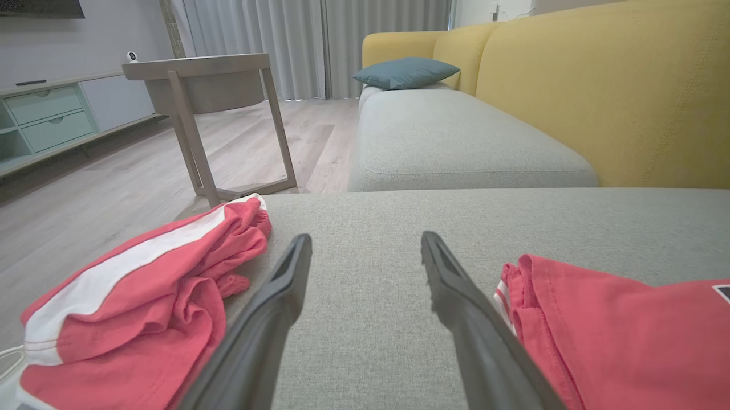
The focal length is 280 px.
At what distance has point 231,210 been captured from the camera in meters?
0.280

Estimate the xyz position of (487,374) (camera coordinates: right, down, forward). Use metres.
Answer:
(0.026, 0.034, 0.058)

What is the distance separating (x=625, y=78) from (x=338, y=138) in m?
1.653

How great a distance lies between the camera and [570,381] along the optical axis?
158 millimetres

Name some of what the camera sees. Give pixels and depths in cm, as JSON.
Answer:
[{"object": "blue pillow", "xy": [405, 72], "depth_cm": 156.1}, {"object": "yellow backrest", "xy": [615, 85], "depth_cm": 59.8}, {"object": "wooden side table", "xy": [200, 85], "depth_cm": 81.3}]

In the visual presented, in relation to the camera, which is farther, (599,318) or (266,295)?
(599,318)

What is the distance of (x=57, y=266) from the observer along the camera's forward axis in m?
0.895

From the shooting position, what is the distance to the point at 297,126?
7.734 feet

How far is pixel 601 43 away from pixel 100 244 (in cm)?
167.7

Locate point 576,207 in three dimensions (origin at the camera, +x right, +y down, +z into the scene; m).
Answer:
(0.285, -0.013, 0.368)

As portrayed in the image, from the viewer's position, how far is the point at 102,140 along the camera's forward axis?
218.2 centimetres

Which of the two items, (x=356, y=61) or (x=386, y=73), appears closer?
(x=386, y=73)

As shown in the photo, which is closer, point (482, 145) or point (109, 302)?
point (109, 302)

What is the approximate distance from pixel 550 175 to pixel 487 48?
1053mm

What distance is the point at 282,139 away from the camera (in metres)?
1.211

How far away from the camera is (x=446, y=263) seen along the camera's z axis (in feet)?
0.287

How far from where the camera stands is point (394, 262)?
11.31 inches

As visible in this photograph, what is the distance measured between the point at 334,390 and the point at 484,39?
5.621 ft
